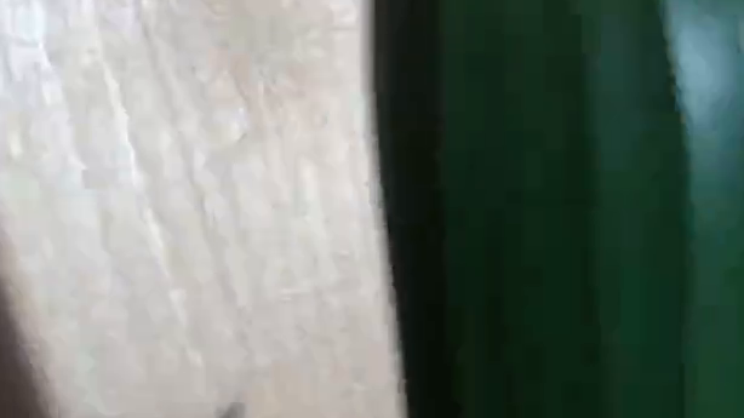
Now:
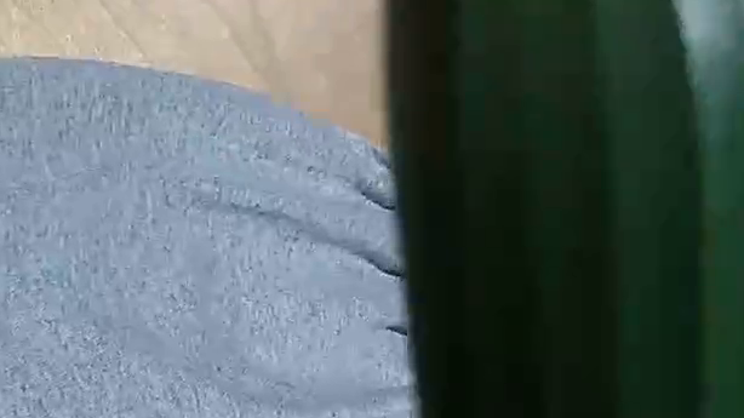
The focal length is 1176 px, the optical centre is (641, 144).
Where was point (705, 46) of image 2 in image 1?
moved
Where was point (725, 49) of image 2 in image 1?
moved
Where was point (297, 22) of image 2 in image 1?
out of view
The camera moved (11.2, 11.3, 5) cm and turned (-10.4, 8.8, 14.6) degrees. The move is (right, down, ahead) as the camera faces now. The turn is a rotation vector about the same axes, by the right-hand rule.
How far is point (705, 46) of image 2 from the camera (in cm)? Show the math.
Match in image 1: it moved, so can't triangulate
Estimated depth ≈ 7.0 cm
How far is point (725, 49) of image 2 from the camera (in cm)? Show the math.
Match in image 1: it moved, so can't triangulate
Estimated depth ≈ 7.1 cm
